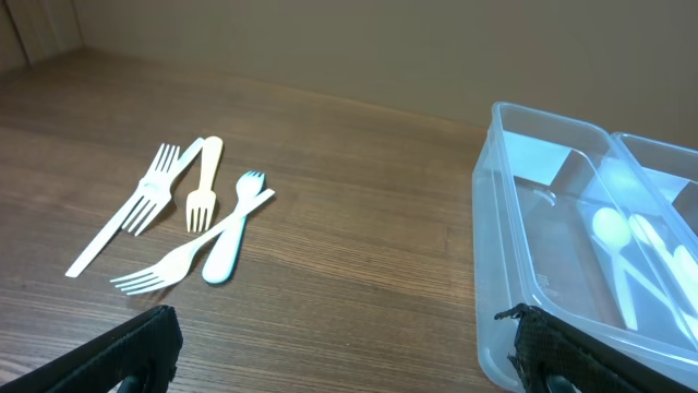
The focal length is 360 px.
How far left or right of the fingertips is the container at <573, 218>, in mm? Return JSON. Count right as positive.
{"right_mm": 271}

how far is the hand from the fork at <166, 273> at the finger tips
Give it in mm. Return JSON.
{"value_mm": 235}

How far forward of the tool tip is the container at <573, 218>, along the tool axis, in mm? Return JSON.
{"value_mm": 302}

